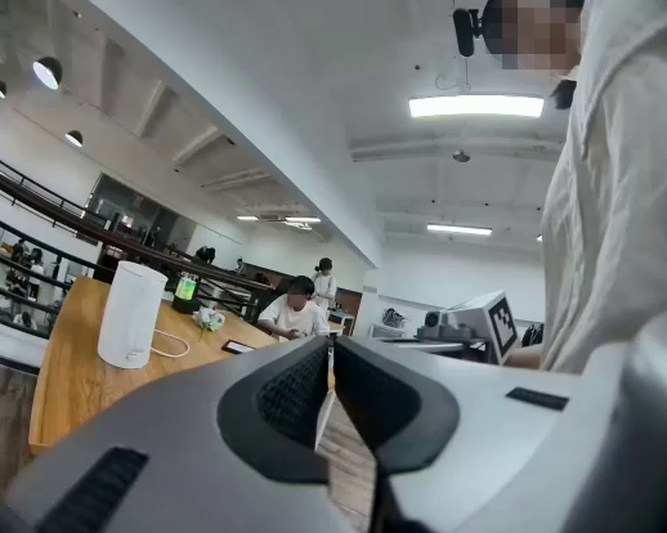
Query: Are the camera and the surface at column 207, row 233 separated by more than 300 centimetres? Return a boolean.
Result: True
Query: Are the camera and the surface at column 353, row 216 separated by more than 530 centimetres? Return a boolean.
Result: False
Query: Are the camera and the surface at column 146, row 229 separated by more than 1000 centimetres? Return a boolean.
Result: False
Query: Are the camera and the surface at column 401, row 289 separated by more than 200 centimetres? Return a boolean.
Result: True
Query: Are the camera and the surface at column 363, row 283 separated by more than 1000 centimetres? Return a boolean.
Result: False
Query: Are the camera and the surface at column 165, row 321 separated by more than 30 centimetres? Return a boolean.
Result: True
